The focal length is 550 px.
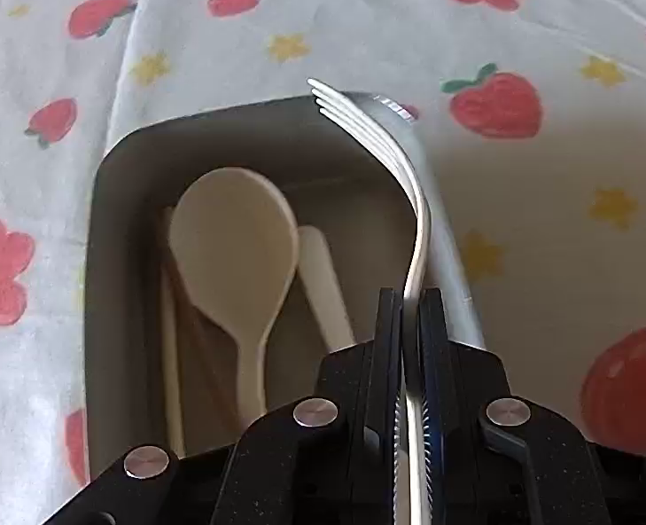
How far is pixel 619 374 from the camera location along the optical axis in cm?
19.3

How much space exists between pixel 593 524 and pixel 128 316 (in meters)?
0.179

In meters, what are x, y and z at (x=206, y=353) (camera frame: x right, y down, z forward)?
(-0.046, 0.037, 0.212)

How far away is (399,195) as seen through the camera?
235 mm

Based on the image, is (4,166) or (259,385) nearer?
(259,385)

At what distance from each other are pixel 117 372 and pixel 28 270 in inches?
3.92

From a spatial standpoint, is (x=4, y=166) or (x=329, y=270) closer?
(x=329, y=270)

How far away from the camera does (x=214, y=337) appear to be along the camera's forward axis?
21.3 centimetres

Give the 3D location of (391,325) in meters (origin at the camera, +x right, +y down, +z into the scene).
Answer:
(0.013, 0.012, 0.104)

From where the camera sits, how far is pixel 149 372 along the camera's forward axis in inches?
8.01

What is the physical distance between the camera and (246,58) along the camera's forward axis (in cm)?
28.9

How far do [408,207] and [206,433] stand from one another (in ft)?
0.413

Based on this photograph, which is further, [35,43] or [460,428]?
[35,43]

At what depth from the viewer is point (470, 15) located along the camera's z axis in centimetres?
29.2

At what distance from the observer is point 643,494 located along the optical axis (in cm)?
6.2

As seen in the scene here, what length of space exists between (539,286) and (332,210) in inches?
3.69

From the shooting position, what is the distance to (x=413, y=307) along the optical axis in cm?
11.3

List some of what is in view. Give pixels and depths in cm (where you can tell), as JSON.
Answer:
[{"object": "pale spoon", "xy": [237, 241], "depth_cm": 21.0}, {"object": "grey bin", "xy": [102, 277], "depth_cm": 18.3}, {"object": "pale fork", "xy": [416, 241]}]
